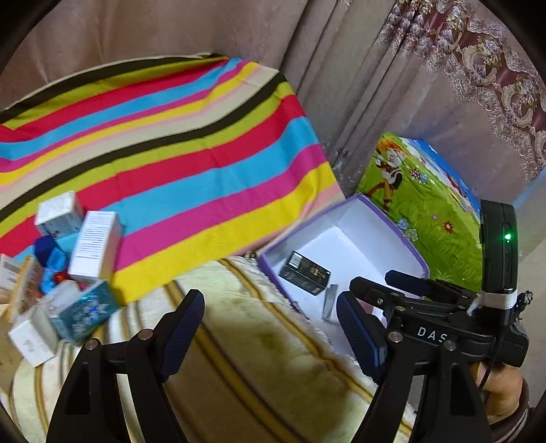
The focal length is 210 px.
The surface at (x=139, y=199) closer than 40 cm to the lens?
yes

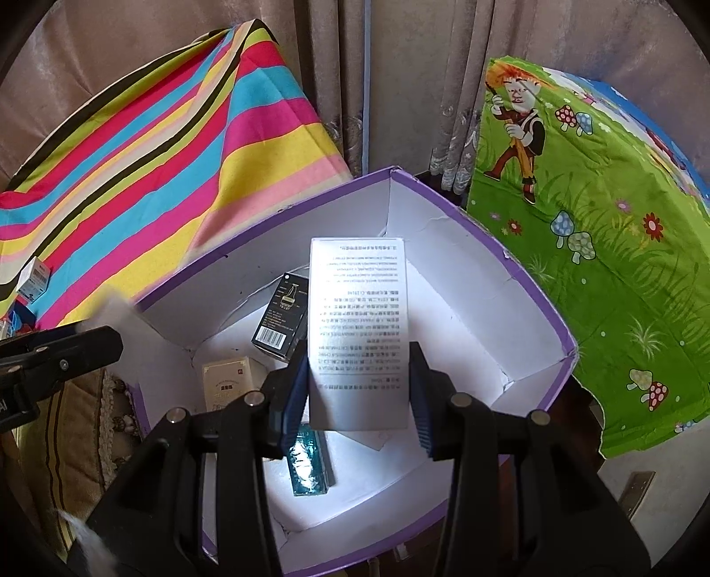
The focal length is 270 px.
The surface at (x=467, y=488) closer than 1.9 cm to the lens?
no

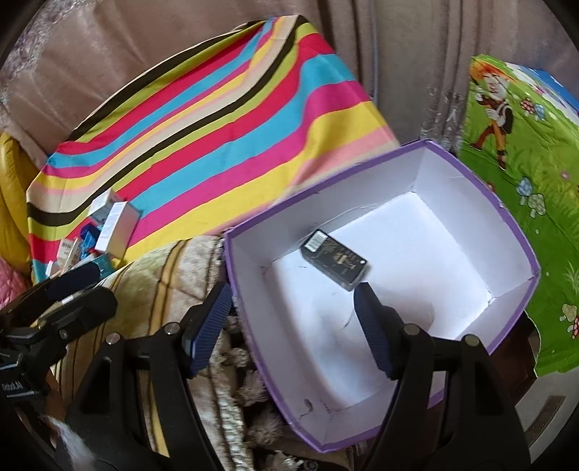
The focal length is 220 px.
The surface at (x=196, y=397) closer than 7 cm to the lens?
no

